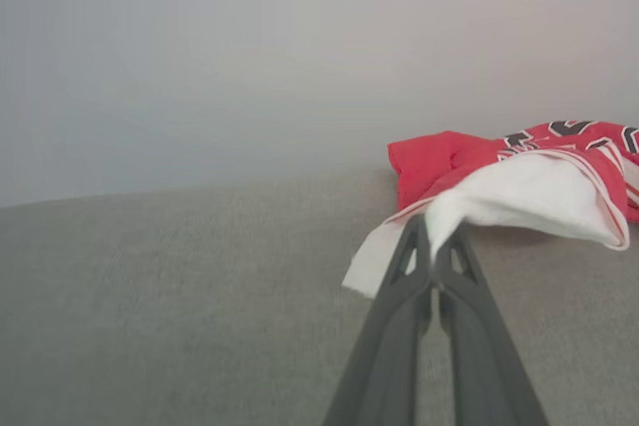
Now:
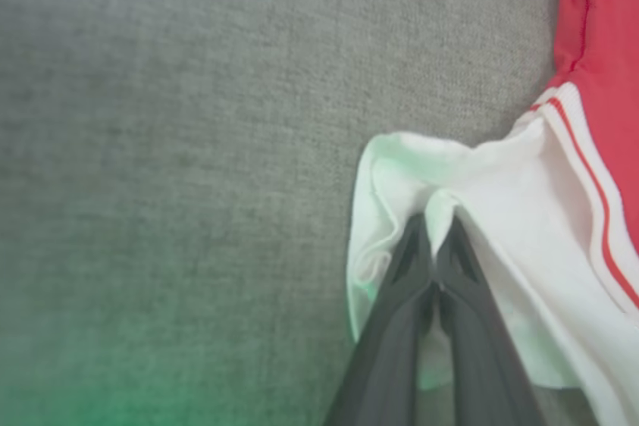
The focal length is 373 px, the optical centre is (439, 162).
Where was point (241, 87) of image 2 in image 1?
out of view
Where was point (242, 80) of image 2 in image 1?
out of view
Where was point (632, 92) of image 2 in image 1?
out of view
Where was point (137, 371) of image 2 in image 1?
out of view
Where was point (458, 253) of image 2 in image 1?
on the gripper
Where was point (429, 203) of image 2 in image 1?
moved
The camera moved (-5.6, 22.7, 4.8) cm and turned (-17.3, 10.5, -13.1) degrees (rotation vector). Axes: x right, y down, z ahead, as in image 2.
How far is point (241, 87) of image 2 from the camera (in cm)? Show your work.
In image 1: out of view, so can't triangulate
Estimated depth ≈ 8.1 cm
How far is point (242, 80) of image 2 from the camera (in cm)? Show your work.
In image 1: out of view, so can't triangulate
Estimated depth ≈ 8.2 cm
